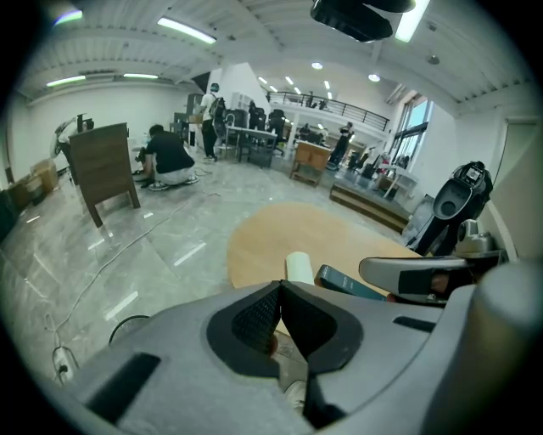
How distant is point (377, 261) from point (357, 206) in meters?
2.230

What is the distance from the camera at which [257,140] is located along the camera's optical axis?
9.598ft

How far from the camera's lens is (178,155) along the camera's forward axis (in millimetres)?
1053

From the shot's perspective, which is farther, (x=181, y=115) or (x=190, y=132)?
(x=181, y=115)

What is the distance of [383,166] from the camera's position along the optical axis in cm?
266.0

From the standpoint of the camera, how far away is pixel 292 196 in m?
1.772

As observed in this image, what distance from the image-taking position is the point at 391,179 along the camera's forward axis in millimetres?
2739

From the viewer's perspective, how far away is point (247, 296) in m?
0.080

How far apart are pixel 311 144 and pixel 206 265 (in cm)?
233.2

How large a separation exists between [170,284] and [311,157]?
2.480 m

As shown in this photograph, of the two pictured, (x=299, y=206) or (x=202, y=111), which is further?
(x=202, y=111)

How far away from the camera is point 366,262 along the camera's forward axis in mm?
106

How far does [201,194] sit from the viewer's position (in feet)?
4.194

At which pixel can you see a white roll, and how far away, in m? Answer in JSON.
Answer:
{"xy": [299, 265], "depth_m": 0.245}

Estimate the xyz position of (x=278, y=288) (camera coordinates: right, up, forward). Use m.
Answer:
(0.002, -0.058, 0.097)

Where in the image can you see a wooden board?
(102,170)

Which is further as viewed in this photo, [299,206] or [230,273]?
[299,206]

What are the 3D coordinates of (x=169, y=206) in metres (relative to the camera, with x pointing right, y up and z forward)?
(-0.977, 0.099, 0.971)

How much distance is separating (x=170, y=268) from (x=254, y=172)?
2.101 m
